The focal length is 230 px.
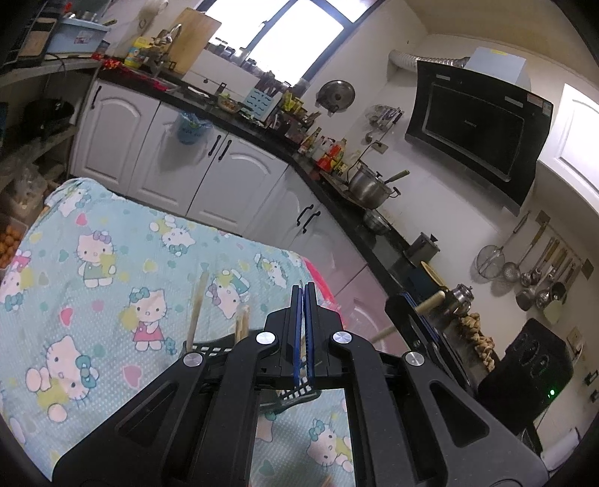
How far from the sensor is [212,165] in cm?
116.5

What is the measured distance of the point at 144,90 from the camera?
75.5 centimetres

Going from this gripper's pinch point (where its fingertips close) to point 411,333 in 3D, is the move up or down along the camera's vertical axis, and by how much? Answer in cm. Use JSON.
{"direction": "down", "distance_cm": 3.0}

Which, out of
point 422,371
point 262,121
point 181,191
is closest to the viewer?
point 422,371

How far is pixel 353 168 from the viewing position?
157.3 cm

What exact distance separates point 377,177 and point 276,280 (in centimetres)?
88.1

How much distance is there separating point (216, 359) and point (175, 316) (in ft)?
1.076

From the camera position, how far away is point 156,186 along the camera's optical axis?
111.6 centimetres

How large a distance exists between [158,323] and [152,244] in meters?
0.183

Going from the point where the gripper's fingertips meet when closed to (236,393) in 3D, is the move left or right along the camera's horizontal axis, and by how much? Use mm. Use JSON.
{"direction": "left", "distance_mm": 18}

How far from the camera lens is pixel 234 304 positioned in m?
0.442

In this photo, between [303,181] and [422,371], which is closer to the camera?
[422,371]

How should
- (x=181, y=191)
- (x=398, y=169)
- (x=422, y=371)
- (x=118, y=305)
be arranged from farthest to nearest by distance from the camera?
1. (x=398, y=169)
2. (x=181, y=191)
3. (x=118, y=305)
4. (x=422, y=371)

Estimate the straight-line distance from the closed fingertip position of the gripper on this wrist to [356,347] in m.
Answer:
0.060

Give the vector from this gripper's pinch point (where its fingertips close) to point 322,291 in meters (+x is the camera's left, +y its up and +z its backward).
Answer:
(-0.070, -0.125, -0.555)

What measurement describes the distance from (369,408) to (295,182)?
123.7 cm

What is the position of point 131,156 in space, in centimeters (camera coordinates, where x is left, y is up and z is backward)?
(89.3, 44.2, -93.5)

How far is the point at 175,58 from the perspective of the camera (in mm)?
1007

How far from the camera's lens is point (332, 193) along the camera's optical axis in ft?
3.502

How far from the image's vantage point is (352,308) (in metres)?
0.744

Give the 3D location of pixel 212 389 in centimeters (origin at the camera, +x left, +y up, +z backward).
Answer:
(3.0, -5.3, -6.4)

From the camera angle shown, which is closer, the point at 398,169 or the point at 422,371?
the point at 422,371

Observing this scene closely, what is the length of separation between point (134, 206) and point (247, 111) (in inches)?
50.05

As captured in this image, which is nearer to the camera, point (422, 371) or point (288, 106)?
point (422, 371)

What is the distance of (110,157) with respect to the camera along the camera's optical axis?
87.6 centimetres

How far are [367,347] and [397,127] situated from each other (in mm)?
1815

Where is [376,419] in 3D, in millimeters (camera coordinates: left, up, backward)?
(-21, -48, -45)
